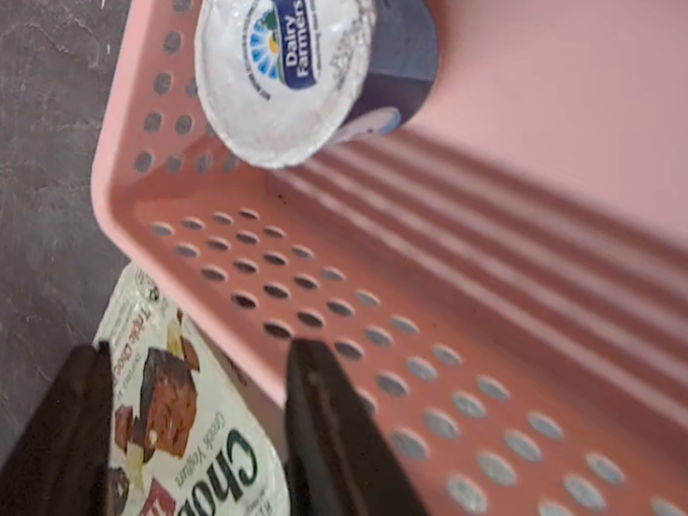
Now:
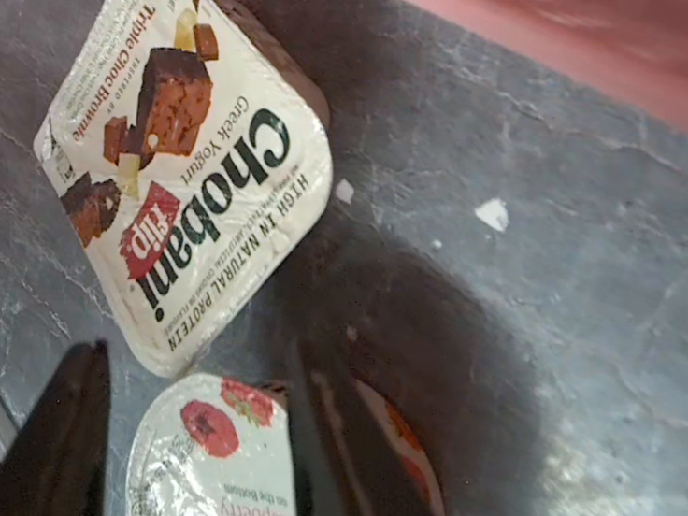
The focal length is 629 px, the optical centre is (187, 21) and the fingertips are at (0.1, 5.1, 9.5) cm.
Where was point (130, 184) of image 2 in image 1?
[136, 475]
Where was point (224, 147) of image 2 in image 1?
[208, 456]
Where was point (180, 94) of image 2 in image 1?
[173, 396]
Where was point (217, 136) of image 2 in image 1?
[203, 444]
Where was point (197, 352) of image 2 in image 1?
out of view
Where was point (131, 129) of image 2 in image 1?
[135, 420]
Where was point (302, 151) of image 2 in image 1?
[266, 478]
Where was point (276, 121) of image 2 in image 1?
[245, 444]
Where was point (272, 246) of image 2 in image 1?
out of view
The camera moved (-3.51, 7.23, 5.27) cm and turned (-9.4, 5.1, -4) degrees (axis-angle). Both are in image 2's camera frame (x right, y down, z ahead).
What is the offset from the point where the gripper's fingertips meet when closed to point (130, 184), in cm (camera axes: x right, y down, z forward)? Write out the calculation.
Match in image 1: (136, 475)
Lens distortion: small, but non-square pixels can throw off triangulation
Depth: about 22.8 cm
Right of the camera: about -2.1 cm
Down from the camera: about 5.5 cm
Offset = (right, down, depth) - fingertips = (-2.1, 5.5, 22.8) - (0.1, 5.1, 9.5) = (-2.2, 0.4, 13.3) cm
Between the fingers? no
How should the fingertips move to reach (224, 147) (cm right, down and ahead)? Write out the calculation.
Match in image 1: (208, 456)
Lens distortion: small, but non-square pixels can throw off triangulation
Depth: about 20.3 cm
Right of the camera: about 1.2 cm
Down from the camera: about 3.8 cm
Offset = (right, down, depth) - fingertips = (1.2, 3.8, 20.3) - (0.1, 5.1, 9.5) = (1.1, -1.3, 10.8) cm
Between the fingers? no
